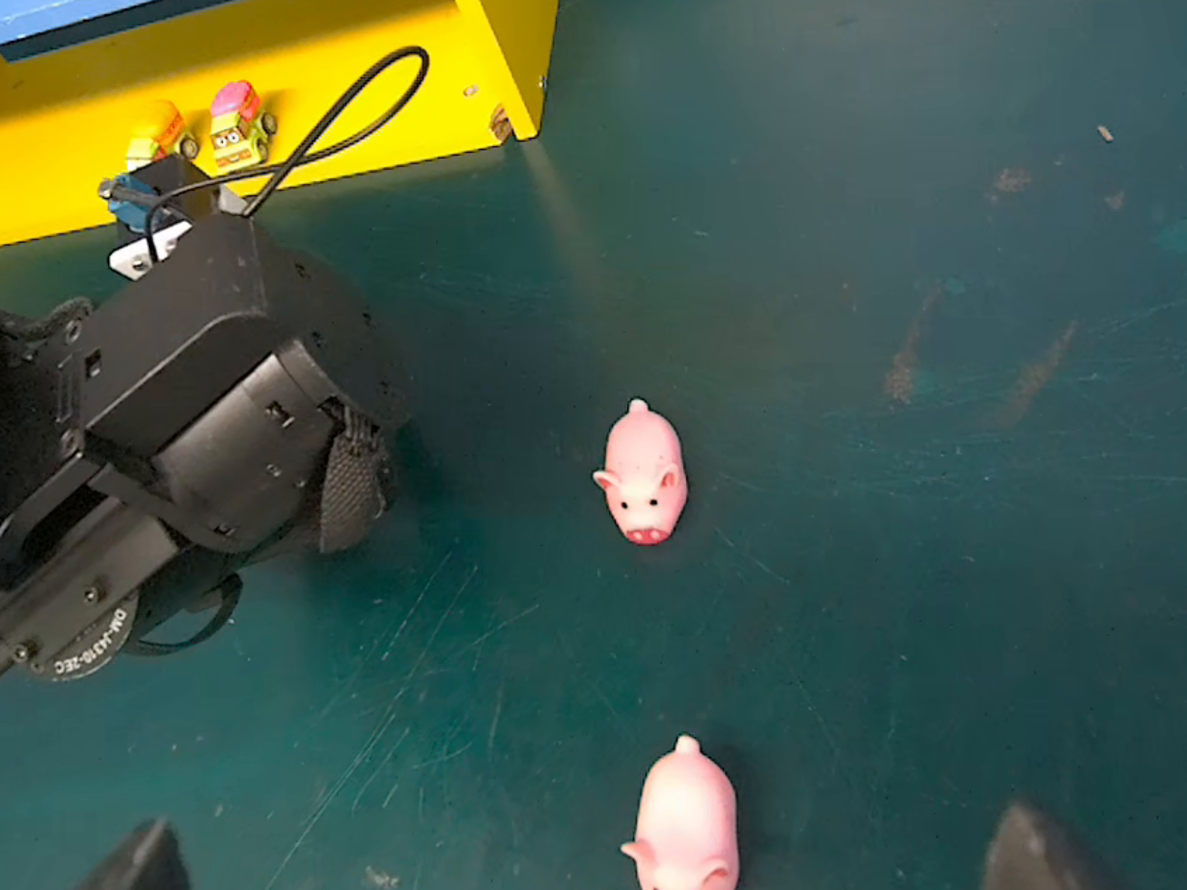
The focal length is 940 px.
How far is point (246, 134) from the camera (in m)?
0.589
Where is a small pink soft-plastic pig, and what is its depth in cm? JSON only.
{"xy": [689, 847], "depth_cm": 28.9}
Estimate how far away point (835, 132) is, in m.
0.467
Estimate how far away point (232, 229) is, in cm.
25.0
